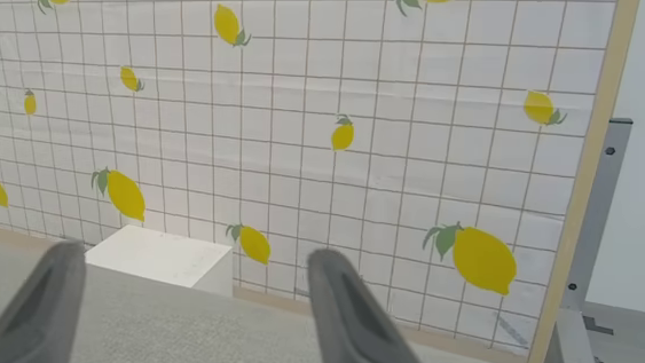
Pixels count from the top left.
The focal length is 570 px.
Input: Can you tell how far the small white box at [158, 258] is from the camera in centimeters? Just the number.
Output: 89.1
Input: For this image, determine the depth of the spot at [69, 26]. Measure in centimeters. Just the number.
Output: 90.6
Input: How far is the spot at [614, 362] from me, looking through this camera in centimeters? Just the number.
Output: 99.9
Input: What's the camera depth reading for the spot at [481, 265] in centimeters? Just the number.
Output: 84.4
Input: Let me know the depth of the spot at [512, 320]. Measure in centimeters. Just the number.
Output: 85.6
Input: How far from the camera would you say the spot at [396, 137] is in centimeters? Just the number.
Output: 82.3
Input: How far back from the lens is the spot at [622, 235] in centimeters? Just the number.
Output: 95.9
